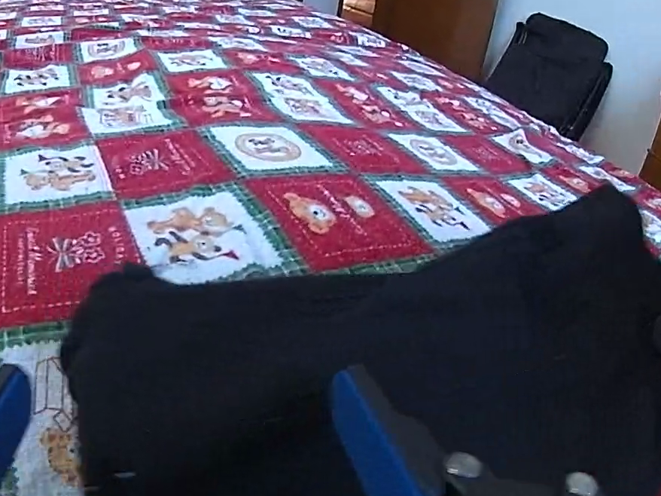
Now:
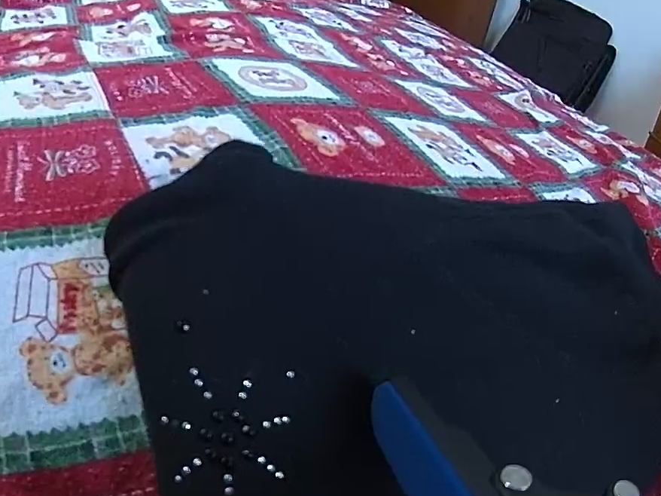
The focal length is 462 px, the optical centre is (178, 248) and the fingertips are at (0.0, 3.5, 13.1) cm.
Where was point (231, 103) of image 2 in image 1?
[227, 179]
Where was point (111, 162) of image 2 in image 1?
[115, 250]
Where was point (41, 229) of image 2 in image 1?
[53, 324]
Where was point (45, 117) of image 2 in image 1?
[52, 199]
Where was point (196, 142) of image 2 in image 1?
[193, 225]
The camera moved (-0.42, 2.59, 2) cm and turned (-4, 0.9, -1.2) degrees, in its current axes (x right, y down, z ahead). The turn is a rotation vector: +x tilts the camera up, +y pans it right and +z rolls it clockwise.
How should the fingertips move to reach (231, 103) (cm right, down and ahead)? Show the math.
Match in image 1: (227, 179)
Lens distortion: too large to triangulate
Estimated depth ≈ 28.7 cm
Right of the camera ≈ 3.4 cm
Down from the camera ≈ -9.3 cm
From the fingertips = (right, down, depth) - fingertips = (3.4, -9.3, 28.7) - (0.0, 3.5, 13.1) = (3.4, -12.8, 15.6) cm
If I closed now, would that point be between the fingertips? no
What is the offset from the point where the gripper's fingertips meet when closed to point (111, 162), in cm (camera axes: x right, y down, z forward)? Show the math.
Match in image 1: (115, 250)
Lens distortion: small
Corrected for the turn = (115, 250) rotated by (4, -0.9, 1.2) degrees = (108, 216)
Disparity in y = 216 - 162 = 54 px
Pixels from centre = 216 - 248 = -32 px
Depth = (focal length × move down - pixels from centre × move ahead) / disparity = (462 × 2.59 - (-32) × 2) / 54 = (1196.58 - (-64)) / 54 = 1260.58 / 54 = 23.3 cm
Right of the camera = (x - centre x) × depth / focal length = (111 - 178) × 23.3 / 462 = -3.4 cm
Down from the camera = (y - centre y) × depth / focal length = (162 - 248) × 23.3 / 462 = -4.3 cm
From the fingertips = (right, down, depth) - fingertips = (-3.4, -4.3, 23.3) - (0.0, 3.5, 13.1) = (-3.4, -7.8, 10.2) cm
If I closed now, would that point be between the fingertips? no
